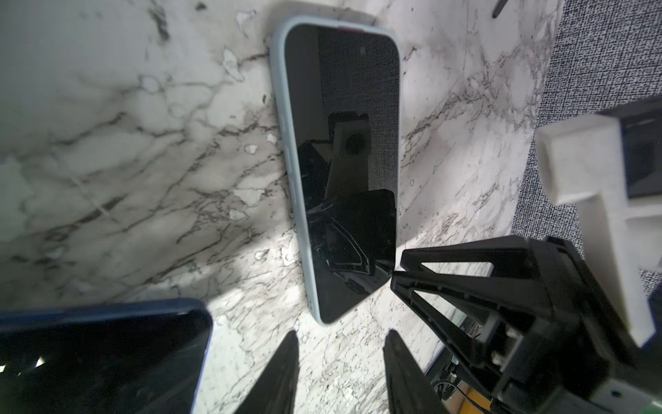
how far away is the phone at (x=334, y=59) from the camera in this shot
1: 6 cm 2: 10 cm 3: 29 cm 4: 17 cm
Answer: 2
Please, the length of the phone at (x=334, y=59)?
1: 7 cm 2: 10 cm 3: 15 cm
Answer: 3
